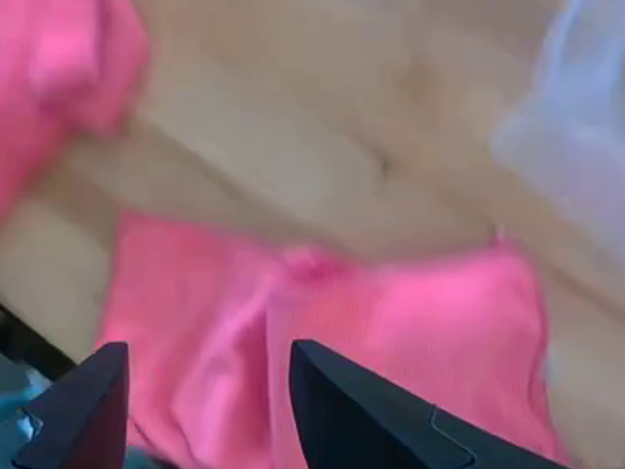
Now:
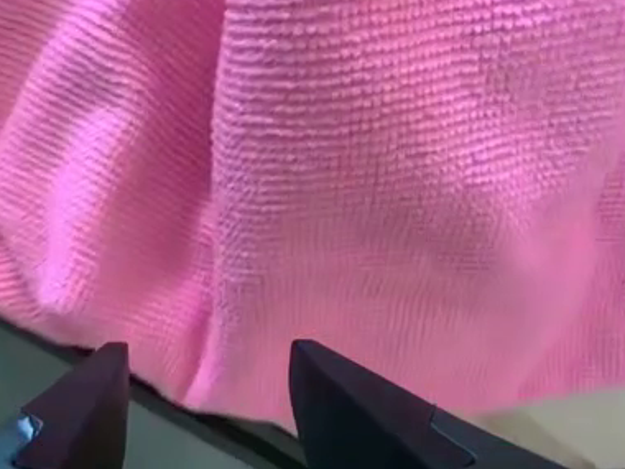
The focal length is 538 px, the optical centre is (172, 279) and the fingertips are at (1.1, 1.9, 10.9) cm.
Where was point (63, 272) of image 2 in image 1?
[208, 447]
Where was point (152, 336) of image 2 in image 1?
out of view
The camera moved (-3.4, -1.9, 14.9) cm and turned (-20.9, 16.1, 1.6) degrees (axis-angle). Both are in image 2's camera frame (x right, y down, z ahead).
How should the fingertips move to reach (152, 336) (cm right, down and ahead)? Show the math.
Same point in image 1: out of view, so can't triangulate
Depth by eye ≈ 14.3 cm
Right of the camera = (x − centre x) × depth / focal length = (152 − 172) × 14.3 / 538 = -0.5 cm
Down from the camera = (y − centre y) × depth / focal length = (336 − 279) × 14.3 / 538 = 1.5 cm
From the fingertips = (right, down, depth) − fingertips = (-0.5, 1.5, 14.3) − (1.1, 1.9, 10.9) = (-1.6, -0.4, 3.4) cm
Would the fingertips close on that exact spot? no
